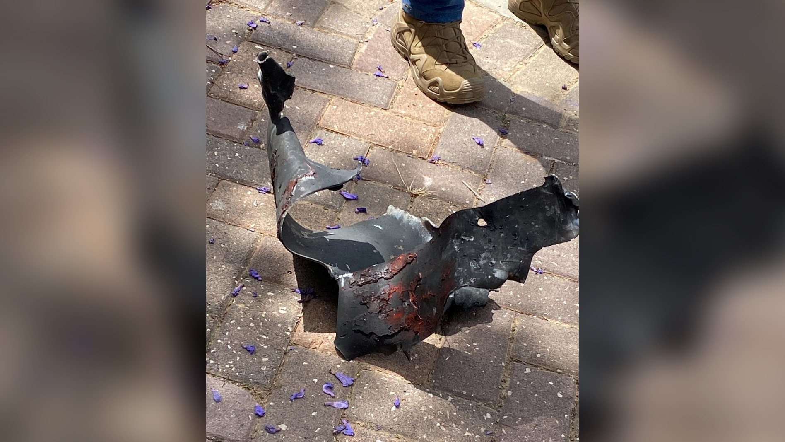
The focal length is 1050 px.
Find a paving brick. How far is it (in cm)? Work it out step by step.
Location: (421, 176)
Endpoints: (368, 156), (476, 187)
Apparent size = sqrt((476 - 368)**2 + (187 - 156)**2) = 112 px
True size ~ 19.6 cm
Distance from the camera = focal length * true size / apparent size = 1050 * 19.6 / 112 = 183.8 cm
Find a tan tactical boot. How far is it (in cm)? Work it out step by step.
Location: (438, 59)
Endpoints: (397, 15), (478, 100)
Apparent size = sqrt((478 - 397)**2 + (100 - 15)**2) = 117 px
True size ~ 22.4 cm
Distance from the camera = focal length * true size / apparent size = 1050 * 22.4 / 117 = 201.0 cm
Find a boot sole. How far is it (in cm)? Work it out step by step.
Location: (442, 93)
Endpoints: (390, 41), (480, 100)
Apparent size = sqrt((480 - 390)**2 + (100 - 41)**2) = 108 px
True size ~ 20.3 cm
Distance from the camera = focal length * true size / apparent size = 1050 * 20.3 / 108 = 197.4 cm
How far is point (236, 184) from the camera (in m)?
1.737
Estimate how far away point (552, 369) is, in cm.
156.8
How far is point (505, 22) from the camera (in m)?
2.213
